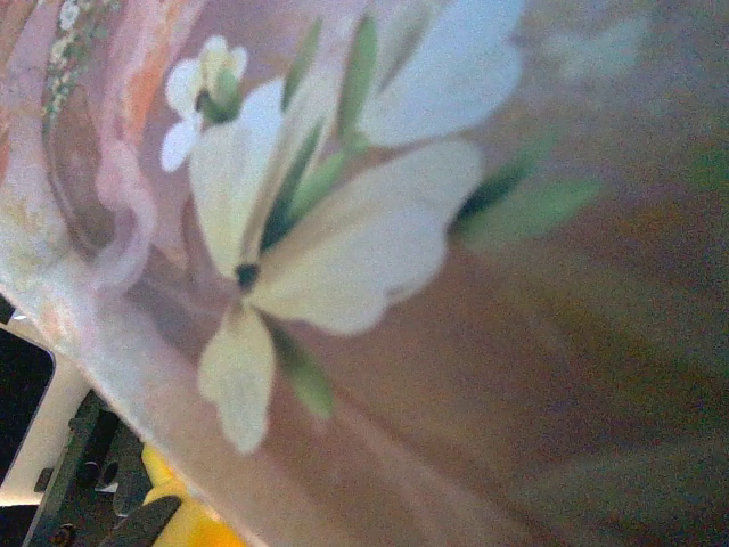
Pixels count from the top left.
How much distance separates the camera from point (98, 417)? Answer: 0.132 metres
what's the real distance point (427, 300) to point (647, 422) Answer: 0.025 metres
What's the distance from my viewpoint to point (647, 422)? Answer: 0.042 metres
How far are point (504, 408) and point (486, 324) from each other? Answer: 0.009 metres
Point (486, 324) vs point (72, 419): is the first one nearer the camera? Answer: Yes
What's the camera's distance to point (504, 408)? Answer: 0.047 metres
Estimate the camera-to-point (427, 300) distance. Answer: 0.054 metres
